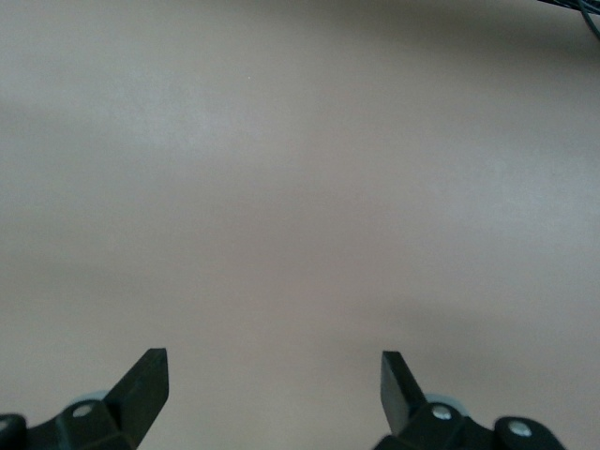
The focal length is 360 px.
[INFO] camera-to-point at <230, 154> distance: 0.57 meters
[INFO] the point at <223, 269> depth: 0.58 meters
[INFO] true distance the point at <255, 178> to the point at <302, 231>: 0.11 meters
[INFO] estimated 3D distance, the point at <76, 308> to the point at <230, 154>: 0.36 meters
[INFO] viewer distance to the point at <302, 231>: 0.57 meters
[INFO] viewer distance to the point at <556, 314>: 0.58 meters
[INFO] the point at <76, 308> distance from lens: 0.59 meters
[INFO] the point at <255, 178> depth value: 0.57 meters
